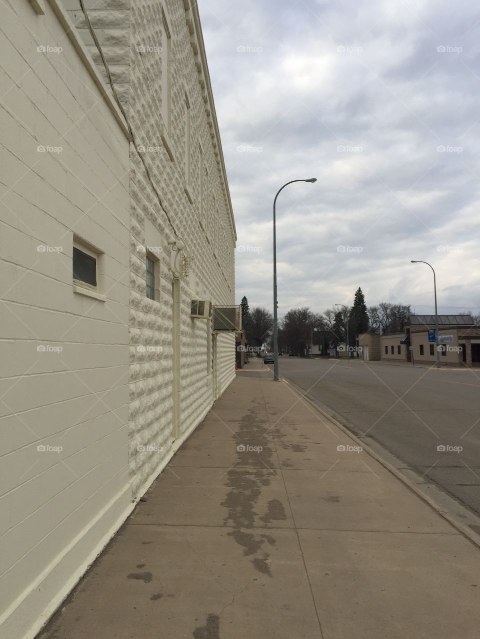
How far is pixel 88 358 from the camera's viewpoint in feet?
12.5

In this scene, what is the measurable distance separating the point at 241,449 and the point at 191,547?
4.09 metres

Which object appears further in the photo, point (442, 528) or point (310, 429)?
point (310, 429)

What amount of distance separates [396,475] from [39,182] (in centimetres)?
593

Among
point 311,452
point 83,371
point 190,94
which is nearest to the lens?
point 83,371

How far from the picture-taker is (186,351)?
28.7 feet

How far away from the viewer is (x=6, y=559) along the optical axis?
2531mm

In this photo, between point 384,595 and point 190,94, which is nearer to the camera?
point 384,595

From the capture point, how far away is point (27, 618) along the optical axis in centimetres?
276

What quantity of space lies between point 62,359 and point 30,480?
83cm

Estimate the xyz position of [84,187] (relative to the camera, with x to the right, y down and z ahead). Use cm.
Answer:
(-121, -103, 377)

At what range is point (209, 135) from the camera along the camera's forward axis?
14.3 meters

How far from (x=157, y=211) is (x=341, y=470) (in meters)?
4.55

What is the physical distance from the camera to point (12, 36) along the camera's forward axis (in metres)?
2.70

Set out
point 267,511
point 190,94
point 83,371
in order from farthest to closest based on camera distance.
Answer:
1. point 190,94
2. point 267,511
3. point 83,371

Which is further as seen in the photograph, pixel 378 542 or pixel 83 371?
pixel 378 542

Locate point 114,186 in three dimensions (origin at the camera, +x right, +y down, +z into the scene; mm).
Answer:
(-1186, -1257, 4562)

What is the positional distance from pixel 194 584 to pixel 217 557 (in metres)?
0.49

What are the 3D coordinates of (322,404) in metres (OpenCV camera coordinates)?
(2.68, 2.75, 15.63)

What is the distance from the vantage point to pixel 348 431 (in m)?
10.4

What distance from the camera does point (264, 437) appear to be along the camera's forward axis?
376 inches

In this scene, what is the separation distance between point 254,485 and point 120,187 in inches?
157

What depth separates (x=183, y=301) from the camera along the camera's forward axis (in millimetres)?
8703
